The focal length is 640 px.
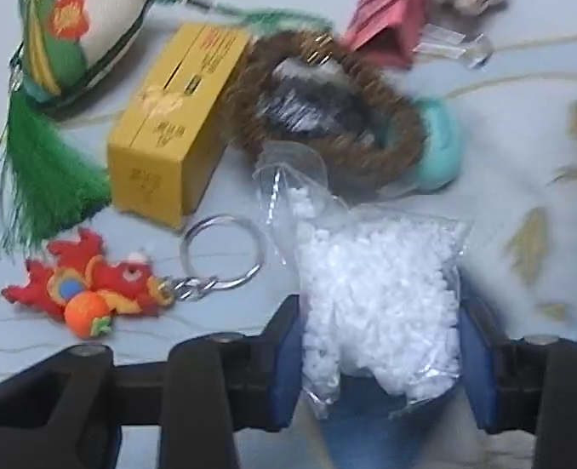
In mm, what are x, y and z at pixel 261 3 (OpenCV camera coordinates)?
(-15, -113, 300)

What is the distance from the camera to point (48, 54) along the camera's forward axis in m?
0.24

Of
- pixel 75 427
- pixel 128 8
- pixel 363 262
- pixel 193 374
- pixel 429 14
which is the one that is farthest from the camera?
pixel 429 14

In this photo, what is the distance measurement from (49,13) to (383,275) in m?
0.19

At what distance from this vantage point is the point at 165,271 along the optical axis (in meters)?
0.22

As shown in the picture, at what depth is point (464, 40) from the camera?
284mm

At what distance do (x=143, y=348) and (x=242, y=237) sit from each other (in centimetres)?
5.4

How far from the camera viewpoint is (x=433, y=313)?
142 mm

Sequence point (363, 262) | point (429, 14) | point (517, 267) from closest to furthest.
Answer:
point (363, 262)
point (517, 267)
point (429, 14)

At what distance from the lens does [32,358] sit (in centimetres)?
20.6

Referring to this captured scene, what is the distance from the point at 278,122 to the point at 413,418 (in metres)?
0.11

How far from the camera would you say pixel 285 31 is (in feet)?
0.77

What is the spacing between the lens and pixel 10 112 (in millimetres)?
256

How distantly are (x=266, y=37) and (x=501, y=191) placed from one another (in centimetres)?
10.9

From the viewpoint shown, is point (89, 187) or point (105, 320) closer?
point (105, 320)

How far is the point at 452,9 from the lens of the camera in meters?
0.28

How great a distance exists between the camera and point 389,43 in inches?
10.63

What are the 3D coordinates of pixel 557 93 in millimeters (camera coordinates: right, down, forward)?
(122, -63, 265)

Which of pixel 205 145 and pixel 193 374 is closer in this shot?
pixel 193 374

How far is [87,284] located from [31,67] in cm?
10.1

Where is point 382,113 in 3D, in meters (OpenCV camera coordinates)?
(0.033, -0.043, 0.220)

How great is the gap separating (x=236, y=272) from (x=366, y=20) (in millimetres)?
131

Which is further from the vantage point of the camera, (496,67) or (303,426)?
(496,67)
